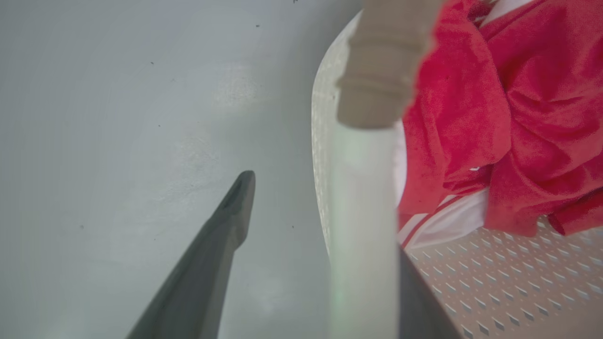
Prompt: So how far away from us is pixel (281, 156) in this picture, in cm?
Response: 17.4

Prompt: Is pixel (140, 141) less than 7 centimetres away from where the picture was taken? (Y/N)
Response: N

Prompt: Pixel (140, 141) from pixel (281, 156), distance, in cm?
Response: 9.9

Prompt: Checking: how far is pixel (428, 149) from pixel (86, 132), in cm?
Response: 24.0

